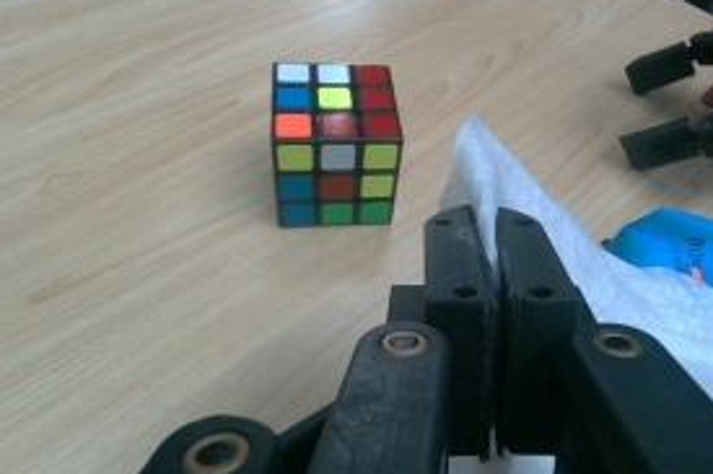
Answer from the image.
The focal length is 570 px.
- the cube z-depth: 23.8cm
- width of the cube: 5.3cm
